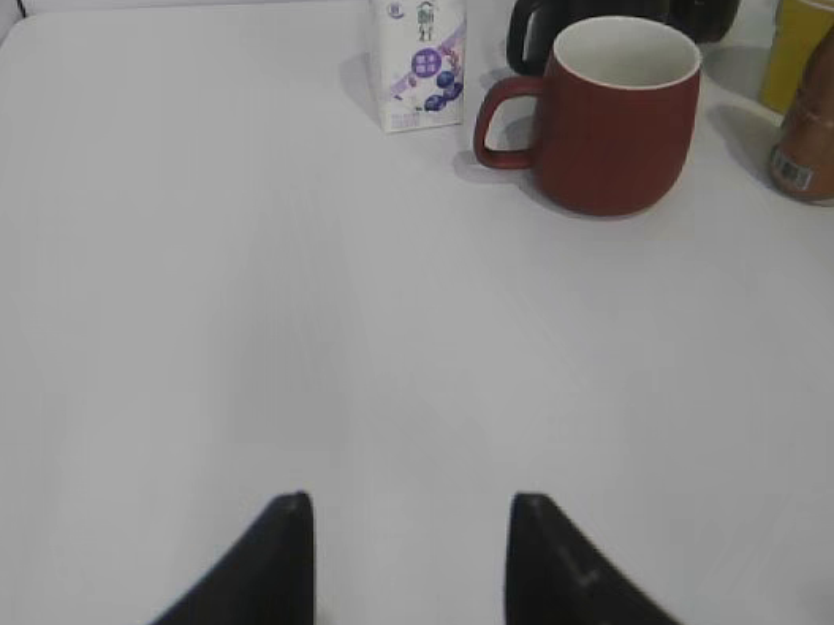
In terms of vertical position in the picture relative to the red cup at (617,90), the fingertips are further down.
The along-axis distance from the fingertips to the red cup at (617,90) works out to 31.0 centimeters.
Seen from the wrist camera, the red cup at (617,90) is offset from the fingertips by 10.8 centimeters right.
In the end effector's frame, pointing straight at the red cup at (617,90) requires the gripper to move up.
